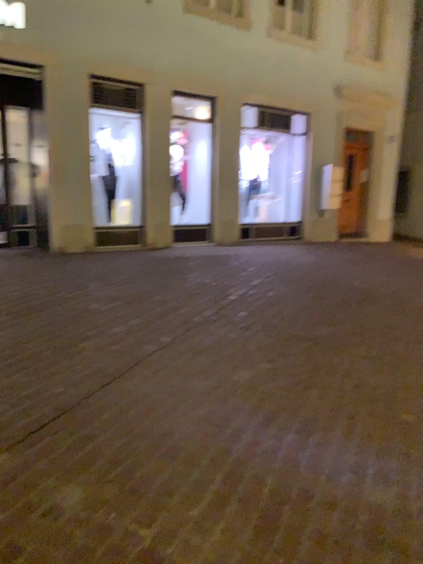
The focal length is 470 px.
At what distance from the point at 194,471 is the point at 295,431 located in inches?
28.6

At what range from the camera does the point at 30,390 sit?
2730 millimetres

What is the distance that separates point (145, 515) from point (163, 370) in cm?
135

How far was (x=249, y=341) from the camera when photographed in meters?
3.92

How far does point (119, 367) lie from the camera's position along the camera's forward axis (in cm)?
314

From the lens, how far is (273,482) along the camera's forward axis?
7.17ft

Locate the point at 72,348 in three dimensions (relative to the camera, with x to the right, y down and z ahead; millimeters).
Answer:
(-986, 517, 3361)

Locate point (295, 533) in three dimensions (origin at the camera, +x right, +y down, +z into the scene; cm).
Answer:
(34, 104, 190)

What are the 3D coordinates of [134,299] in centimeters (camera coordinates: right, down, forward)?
(-74, 23, 459)

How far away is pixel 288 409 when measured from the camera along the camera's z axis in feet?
9.47

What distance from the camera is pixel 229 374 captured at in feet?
10.7

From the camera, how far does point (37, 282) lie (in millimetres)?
4742

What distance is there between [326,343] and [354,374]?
0.62 m

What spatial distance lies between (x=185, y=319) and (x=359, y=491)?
2.30 m

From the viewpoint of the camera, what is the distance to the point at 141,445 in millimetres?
2355

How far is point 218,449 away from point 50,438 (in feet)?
2.73

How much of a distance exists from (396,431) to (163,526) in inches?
61.4

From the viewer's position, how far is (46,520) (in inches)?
70.5
